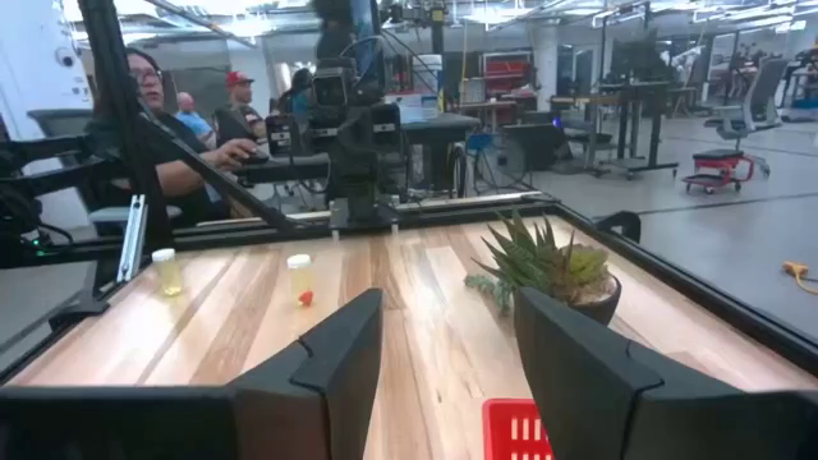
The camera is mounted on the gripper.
left/right shift for the potted plant: Right: 5.1 inches.
depth of the potted plant: 14.8 inches.
the red basket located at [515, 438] distance along gripper axis: 4.0 inches.
left/right shift for the red basket: Right: 2.2 inches.
